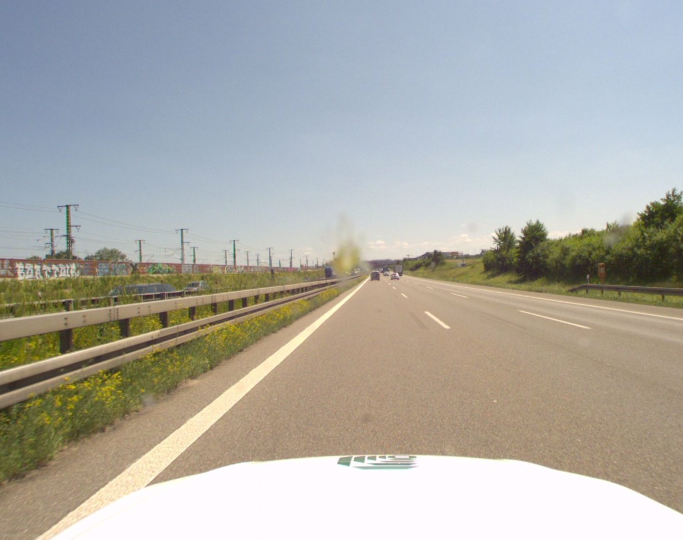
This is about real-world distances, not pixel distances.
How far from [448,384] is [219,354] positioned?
399 centimetres

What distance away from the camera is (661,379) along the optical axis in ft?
21.2

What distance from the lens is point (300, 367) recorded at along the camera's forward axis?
7938mm

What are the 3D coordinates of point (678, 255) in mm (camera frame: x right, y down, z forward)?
(24564, -1048, 33875)

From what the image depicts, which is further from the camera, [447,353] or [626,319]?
[626,319]

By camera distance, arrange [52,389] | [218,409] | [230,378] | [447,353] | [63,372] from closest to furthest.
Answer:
[52,389] → [63,372] → [218,409] → [230,378] → [447,353]

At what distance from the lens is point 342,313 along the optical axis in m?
18.6

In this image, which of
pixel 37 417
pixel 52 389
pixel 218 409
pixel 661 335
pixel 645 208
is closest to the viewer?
pixel 37 417

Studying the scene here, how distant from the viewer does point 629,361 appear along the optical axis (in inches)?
303

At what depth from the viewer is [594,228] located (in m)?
57.3

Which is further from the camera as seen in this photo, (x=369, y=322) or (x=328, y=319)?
(x=328, y=319)

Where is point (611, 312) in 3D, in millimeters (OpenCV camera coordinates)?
(9777, 1524, 16976)

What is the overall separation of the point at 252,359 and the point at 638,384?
6129mm

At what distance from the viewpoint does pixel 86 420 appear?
4778 millimetres

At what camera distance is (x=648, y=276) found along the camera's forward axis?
37770 millimetres

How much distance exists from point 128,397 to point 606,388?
227 inches

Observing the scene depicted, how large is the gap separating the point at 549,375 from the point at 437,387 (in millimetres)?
1823

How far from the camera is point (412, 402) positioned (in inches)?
223

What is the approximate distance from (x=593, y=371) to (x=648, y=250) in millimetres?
35503

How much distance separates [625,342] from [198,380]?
8.39 metres

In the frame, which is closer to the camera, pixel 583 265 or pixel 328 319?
pixel 328 319

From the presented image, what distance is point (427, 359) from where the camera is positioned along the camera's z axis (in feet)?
27.8

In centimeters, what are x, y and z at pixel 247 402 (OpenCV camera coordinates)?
(-111, 155, 585)
